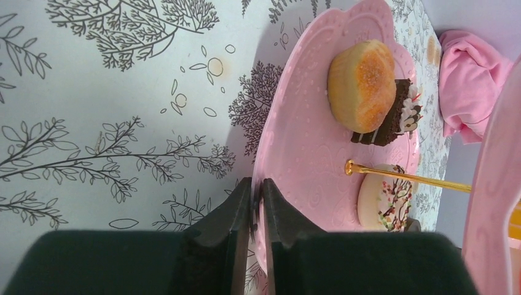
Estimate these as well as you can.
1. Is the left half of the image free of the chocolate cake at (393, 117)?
yes
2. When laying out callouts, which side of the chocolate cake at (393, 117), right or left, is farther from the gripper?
right
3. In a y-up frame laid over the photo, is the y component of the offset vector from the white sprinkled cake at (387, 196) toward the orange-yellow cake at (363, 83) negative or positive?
positive
